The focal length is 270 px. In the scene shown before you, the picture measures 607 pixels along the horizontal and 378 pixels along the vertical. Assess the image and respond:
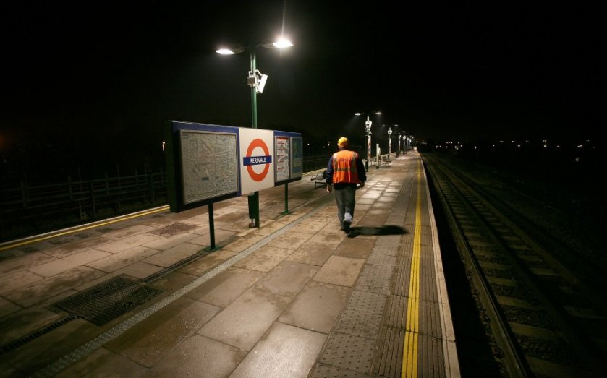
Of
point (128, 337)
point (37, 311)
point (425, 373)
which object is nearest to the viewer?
point (425, 373)

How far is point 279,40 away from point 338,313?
5937 mm

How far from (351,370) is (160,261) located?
4.21 m

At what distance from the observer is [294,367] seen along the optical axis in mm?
2646

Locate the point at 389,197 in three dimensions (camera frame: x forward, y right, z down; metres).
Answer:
(11.53, 3.67, 0.37)

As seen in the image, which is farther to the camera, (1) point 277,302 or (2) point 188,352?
(1) point 277,302

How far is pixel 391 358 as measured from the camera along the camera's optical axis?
2.73 metres

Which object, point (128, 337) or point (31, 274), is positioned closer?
point (128, 337)

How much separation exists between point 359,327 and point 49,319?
156 inches

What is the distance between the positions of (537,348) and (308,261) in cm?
347

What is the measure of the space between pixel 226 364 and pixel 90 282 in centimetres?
332

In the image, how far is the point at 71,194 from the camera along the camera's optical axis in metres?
8.41

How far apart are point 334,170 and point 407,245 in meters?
2.31

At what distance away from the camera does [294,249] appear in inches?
225

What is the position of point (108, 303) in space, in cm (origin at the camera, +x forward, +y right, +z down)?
(383, -275, 163)

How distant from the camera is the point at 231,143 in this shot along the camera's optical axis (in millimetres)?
5840

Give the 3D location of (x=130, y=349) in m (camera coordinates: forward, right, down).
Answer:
(2.91, -1.86, 1.73)

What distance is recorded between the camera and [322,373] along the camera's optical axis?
258 cm

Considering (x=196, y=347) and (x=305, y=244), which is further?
(x=305, y=244)

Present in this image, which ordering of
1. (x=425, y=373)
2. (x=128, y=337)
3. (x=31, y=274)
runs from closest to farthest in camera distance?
(x=425, y=373)
(x=128, y=337)
(x=31, y=274)

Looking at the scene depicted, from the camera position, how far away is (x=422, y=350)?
110 inches

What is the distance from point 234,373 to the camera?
2.58m

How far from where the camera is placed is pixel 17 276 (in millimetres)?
4625
